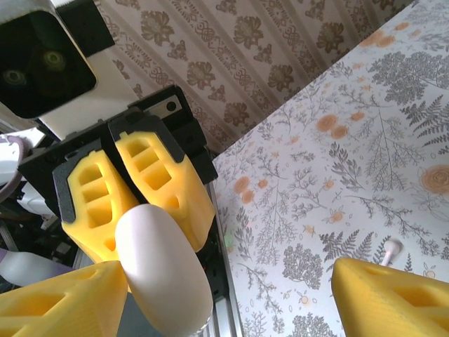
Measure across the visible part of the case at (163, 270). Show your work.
Real size ≈ 2.1 cm
Opposite edges: (130, 287), (196, 255)
Apparent size = √((196 - 130)² + (287 - 255)²) = 73 px
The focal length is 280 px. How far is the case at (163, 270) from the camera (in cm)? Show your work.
Depth = focal length · real size / apparent size = 280 · 2.1 / 73 = 8.1 cm
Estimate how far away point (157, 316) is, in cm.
7.8
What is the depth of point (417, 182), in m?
0.34
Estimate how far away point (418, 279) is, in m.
0.07
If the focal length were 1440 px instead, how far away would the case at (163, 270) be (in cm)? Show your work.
Depth = focal length · real size / apparent size = 1440 · 2.1 / 73 = 41.4 cm
